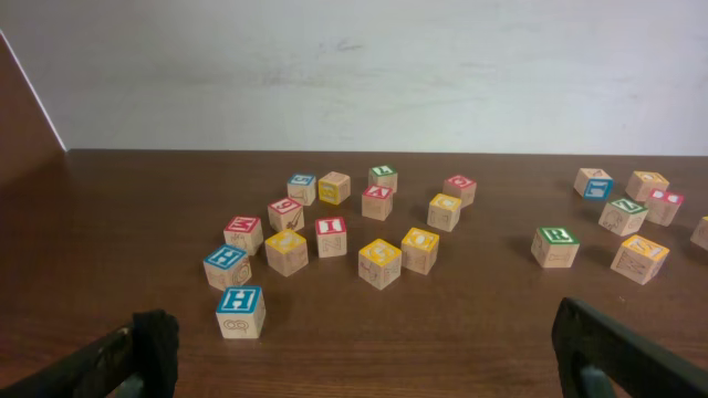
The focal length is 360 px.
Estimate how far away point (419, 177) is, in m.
0.525
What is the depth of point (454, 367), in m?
0.263
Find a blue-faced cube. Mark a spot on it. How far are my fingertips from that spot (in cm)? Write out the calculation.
Where the fingertips would meet: pixel (351, 326), depth ≈ 9.5 cm
Blue-faced cube: pixel (227, 264), depth ≈ 33.3 cm
Ahead = object depth − fingertip depth = 33.3 − 9.5 = 23.8 cm
Right of the fingertips ≈ -11.7 cm
Down from the fingertips ≈ 2.7 cm
Straight-line distance = √(ahead² + right² + down²) = √(23.8² + (-11.7)² + 2.7²) = 26.7 cm
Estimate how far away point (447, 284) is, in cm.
33.5
